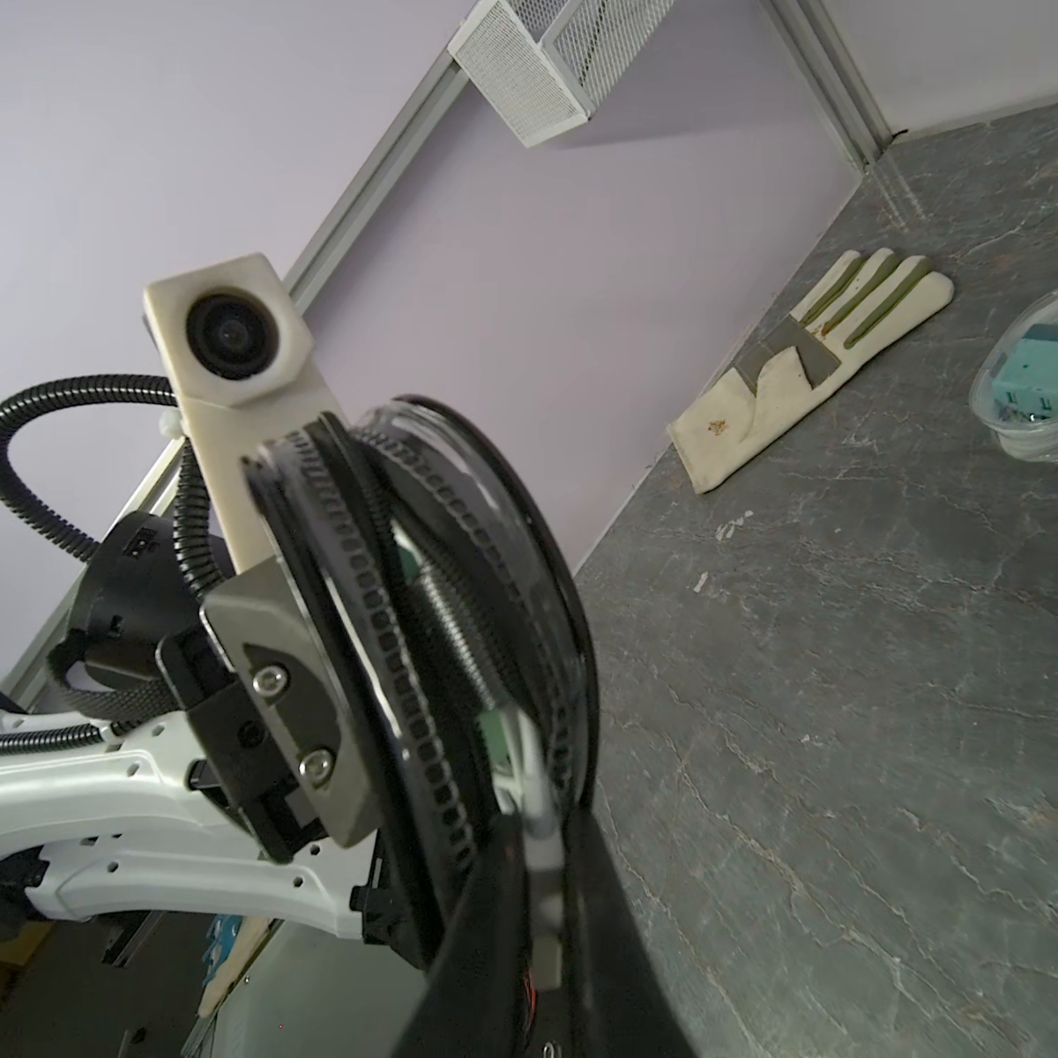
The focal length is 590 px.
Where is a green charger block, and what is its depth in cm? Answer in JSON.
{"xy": [1051, 372], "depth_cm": 34.2}
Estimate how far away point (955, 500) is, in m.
0.38
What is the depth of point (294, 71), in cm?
51.2
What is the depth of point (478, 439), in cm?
10.2
